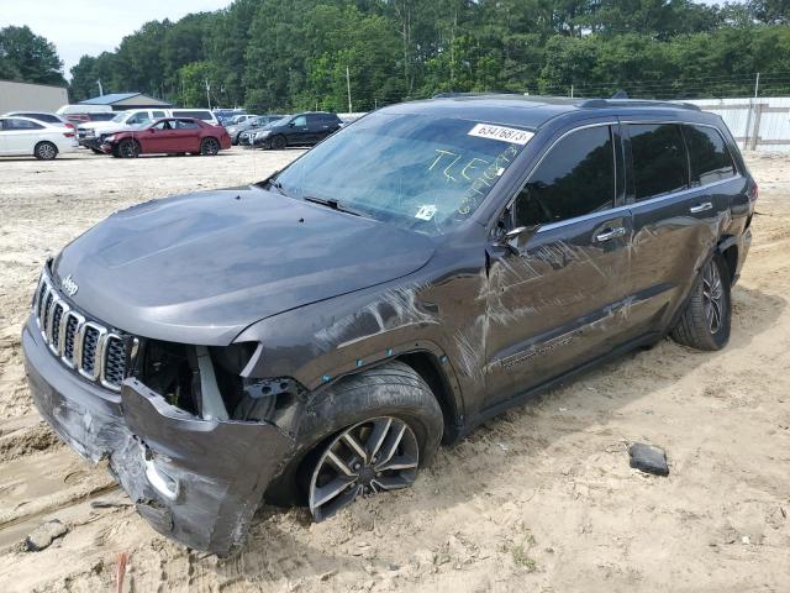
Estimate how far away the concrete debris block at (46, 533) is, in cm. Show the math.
Edge pixels: (25, 549), (64, 522)
True size ≈ 20.4 cm
Size in pixels = √((64 - 25)² + (549 - 522)²) = 47 px
Focal length ≈ 660 px
Depth = focal length · true size / size in pixels = 660 · 20.4 / 47 = 286.5 cm
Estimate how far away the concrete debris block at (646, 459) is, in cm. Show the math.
Edge pixels: (628, 454), (669, 464)
True size ≈ 22.7 cm
Size in pixels = √((669 - 628)² + (464 - 454)²) = 42 px
Depth = focal length · true size / size in pixels = 660 · 22.7 / 42 = 356.7 cm
